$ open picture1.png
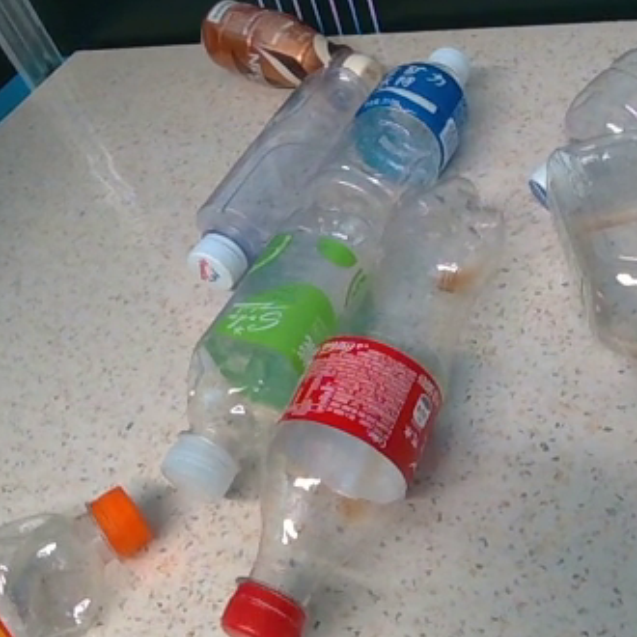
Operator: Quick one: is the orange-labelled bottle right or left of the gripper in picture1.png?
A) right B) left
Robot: B
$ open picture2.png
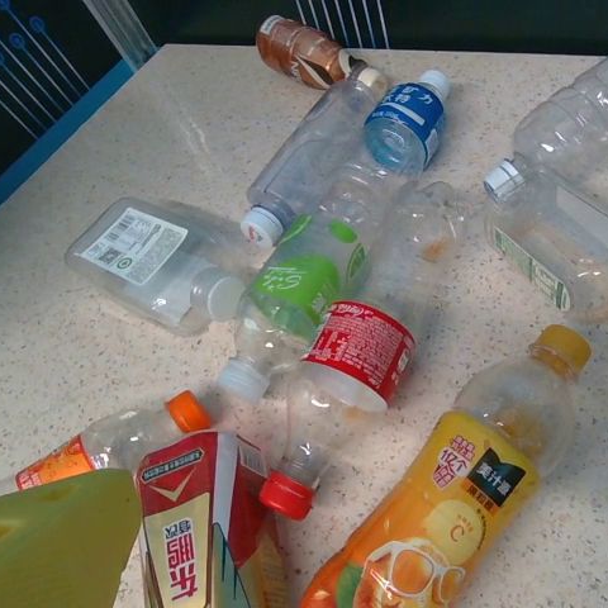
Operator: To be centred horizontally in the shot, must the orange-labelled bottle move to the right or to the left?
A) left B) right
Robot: A
